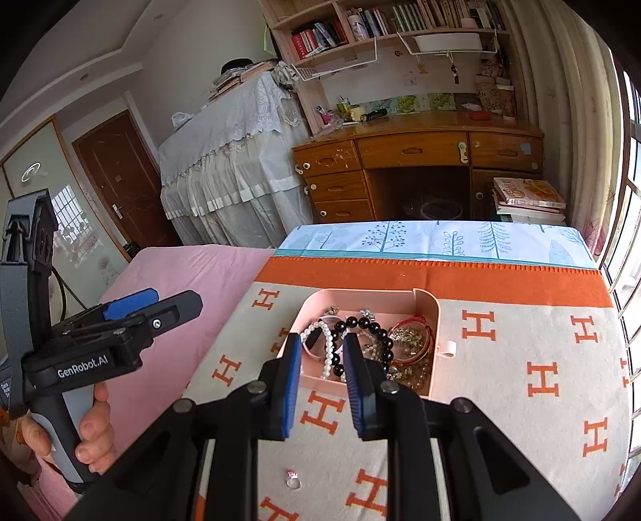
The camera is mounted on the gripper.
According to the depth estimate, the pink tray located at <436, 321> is 9.8 in from the camera.
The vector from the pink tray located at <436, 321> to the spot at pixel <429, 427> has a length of 8.1 in.
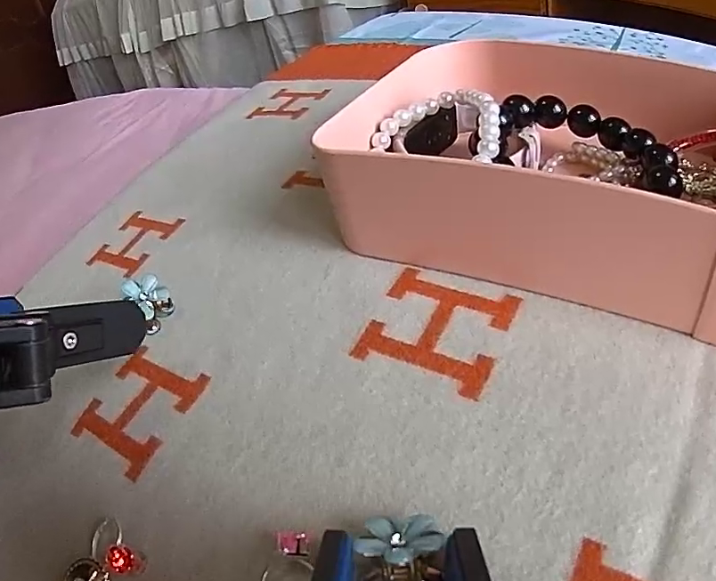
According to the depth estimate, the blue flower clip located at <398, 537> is 4.6 in from the camera.
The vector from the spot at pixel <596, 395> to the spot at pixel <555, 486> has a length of 1.3 in.
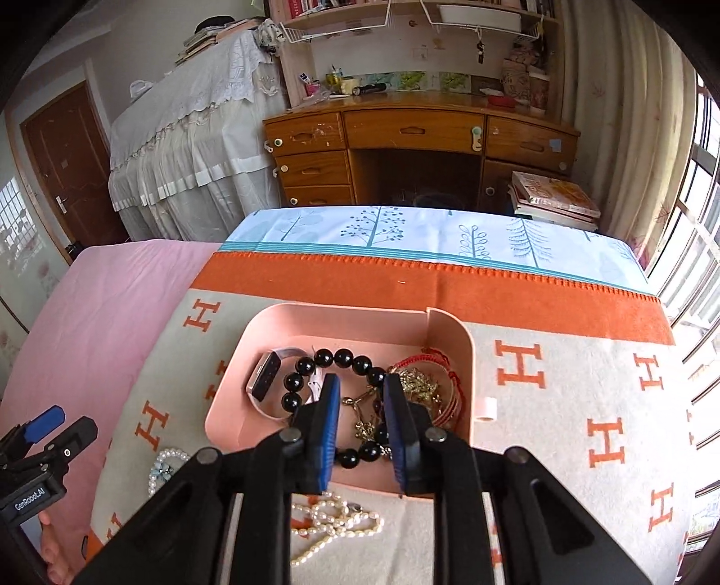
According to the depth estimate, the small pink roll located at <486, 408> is 6.4 in from the camera.
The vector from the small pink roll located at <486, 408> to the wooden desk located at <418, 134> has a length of 36.2 in.
